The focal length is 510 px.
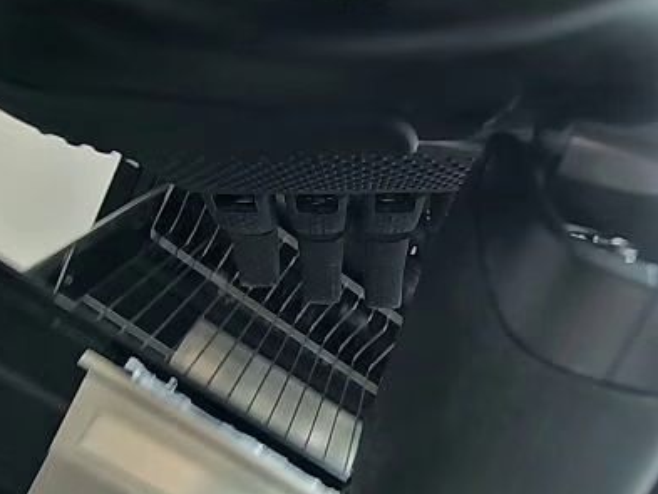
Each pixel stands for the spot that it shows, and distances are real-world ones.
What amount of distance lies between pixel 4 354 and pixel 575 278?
31.1cm

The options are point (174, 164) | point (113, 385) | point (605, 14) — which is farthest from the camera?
point (113, 385)

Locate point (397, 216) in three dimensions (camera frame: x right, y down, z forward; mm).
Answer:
(18, -8, 130)

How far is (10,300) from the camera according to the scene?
0.870ft

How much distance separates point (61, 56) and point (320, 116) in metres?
0.028

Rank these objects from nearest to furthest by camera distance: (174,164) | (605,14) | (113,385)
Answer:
(605,14), (174,164), (113,385)

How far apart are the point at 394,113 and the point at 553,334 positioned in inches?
1.28

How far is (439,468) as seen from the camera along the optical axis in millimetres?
72

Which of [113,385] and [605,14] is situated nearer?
[605,14]

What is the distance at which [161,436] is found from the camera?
258 mm

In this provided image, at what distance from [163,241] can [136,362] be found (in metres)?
0.319

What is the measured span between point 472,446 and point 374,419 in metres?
0.021

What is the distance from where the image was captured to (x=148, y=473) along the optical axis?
0.882ft

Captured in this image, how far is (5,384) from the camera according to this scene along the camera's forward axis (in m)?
0.293

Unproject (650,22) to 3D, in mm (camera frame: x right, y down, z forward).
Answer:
(30, -21, 47)

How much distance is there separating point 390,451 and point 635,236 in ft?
0.159

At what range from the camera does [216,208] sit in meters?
0.134

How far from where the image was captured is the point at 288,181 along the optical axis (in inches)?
3.58

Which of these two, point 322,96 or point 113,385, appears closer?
point 322,96

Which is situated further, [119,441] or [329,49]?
[119,441]

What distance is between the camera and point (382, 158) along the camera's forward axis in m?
0.080

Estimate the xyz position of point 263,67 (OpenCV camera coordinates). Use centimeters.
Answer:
(-0.7, -1.9, 5.5)

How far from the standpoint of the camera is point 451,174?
0.087 meters
